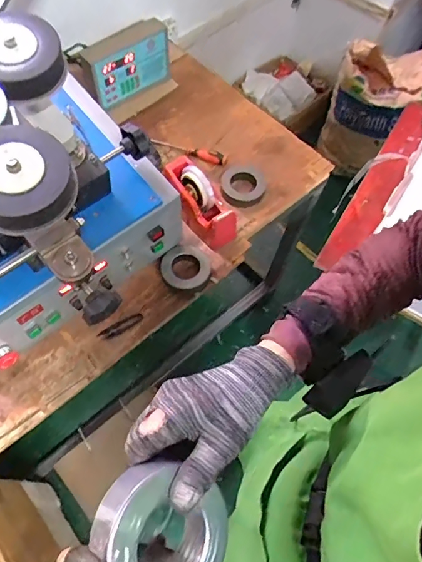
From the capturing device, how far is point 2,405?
767 mm

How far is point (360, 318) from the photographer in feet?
1.283

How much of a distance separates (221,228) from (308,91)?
1.205 m

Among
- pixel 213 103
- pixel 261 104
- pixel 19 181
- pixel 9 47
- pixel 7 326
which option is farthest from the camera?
pixel 261 104

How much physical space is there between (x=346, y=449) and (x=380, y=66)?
1466mm

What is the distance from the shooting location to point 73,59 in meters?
1.088

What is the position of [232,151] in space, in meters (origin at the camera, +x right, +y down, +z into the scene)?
(0.053, -0.337, 1.117)

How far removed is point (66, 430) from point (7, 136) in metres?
1.053

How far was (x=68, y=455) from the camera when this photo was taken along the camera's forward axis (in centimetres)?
128.1

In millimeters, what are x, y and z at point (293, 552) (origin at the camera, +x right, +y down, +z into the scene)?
(80, 267, 425)

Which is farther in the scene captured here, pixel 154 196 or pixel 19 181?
pixel 154 196

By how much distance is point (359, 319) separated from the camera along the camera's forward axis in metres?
0.390

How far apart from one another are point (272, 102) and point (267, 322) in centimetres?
91.6

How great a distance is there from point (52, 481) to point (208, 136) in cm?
109.5

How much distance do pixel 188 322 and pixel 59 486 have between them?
0.715 metres

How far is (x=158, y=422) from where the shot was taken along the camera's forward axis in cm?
32.3

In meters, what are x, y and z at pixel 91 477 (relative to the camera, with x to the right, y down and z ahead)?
(-0.369, 0.604, 1.283)

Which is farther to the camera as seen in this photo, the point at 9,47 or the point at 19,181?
the point at 9,47

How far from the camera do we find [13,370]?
0.809 m

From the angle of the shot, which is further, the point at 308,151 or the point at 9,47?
the point at 308,151

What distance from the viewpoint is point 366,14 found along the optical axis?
156.6 cm

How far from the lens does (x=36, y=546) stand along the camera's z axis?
84.4 cm

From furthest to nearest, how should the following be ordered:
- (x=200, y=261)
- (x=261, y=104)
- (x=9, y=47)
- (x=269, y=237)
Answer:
(x=261, y=104), (x=269, y=237), (x=200, y=261), (x=9, y=47)
